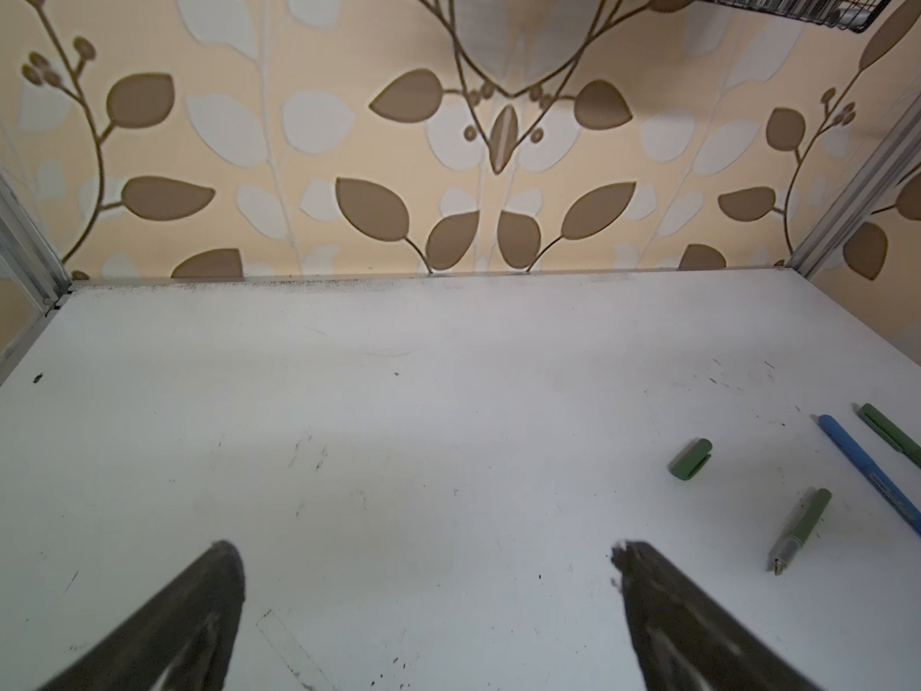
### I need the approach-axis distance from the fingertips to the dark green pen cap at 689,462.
0.226 metres from the fingertips.

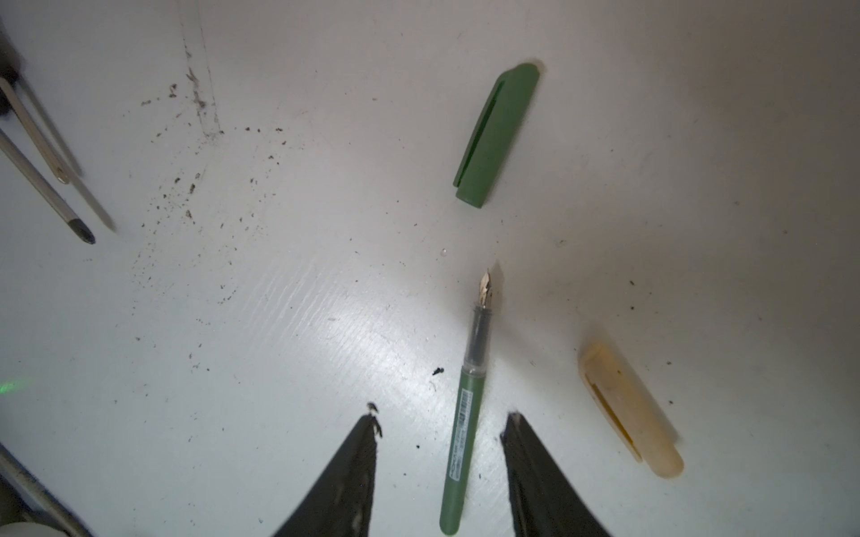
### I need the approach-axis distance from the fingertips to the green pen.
0.037 metres from the fingertips.

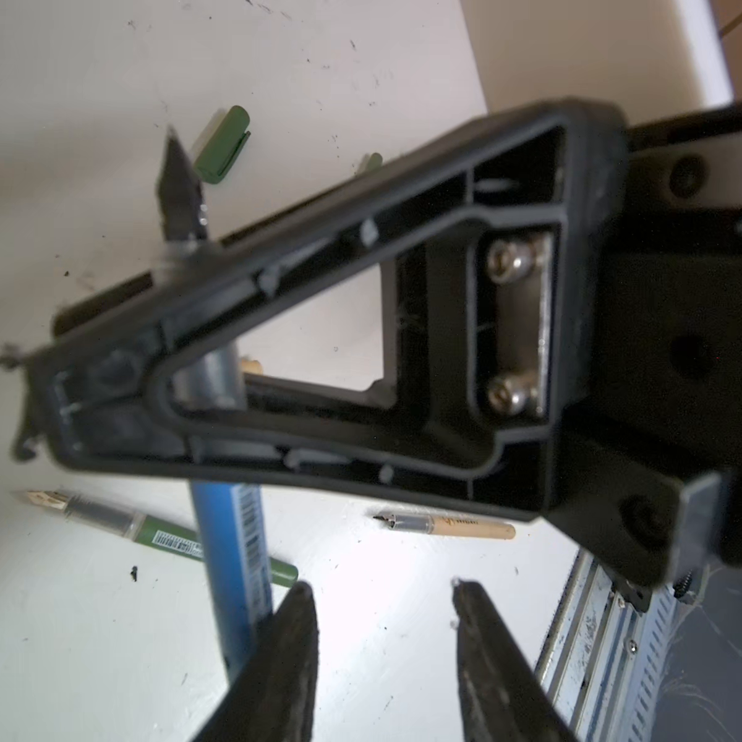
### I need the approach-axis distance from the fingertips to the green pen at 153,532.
0.077 metres from the fingertips.

